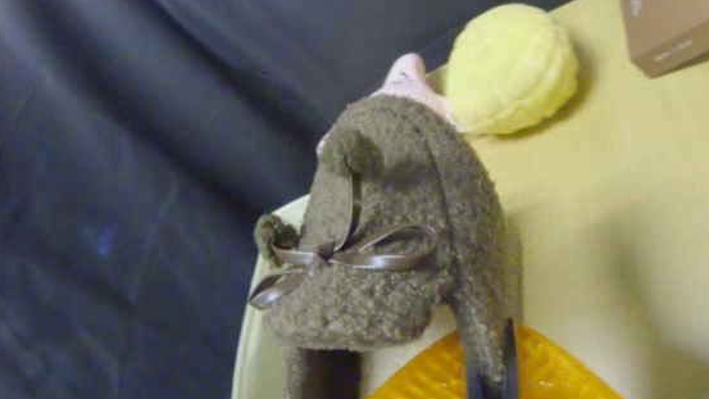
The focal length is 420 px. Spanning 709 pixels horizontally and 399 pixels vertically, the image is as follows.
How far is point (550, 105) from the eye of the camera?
1.275ft

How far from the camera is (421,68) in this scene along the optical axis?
603mm

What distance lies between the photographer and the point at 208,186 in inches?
32.45

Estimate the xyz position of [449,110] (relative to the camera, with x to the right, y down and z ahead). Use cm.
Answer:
(11.2, -12.3, 49.1)

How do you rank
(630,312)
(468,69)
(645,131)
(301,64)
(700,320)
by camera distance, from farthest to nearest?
(301,64) > (468,69) > (645,131) > (630,312) > (700,320)

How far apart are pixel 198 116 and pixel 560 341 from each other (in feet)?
2.563

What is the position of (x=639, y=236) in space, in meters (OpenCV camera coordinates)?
(0.234, 0.041, 0.294)

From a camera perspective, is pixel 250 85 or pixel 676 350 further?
pixel 250 85

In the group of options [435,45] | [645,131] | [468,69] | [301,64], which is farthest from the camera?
[301,64]

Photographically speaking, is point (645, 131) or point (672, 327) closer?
point (672, 327)

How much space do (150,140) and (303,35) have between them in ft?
1.250

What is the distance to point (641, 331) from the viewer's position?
10.16 inches

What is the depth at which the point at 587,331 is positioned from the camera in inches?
11.59

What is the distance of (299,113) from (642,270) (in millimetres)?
796

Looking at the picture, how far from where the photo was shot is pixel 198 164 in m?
0.828

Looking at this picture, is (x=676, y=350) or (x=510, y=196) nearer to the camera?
(x=676, y=350)

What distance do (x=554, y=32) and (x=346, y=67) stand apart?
513 mm

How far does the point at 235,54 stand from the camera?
827 millimetres

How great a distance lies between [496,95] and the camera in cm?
39.3

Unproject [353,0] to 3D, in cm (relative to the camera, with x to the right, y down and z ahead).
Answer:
(-2.7, -40.0, 68.2)

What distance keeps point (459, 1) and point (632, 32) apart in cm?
37.2

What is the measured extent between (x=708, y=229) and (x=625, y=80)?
0.215 meters

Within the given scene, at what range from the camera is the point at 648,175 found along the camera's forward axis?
12.06 inches
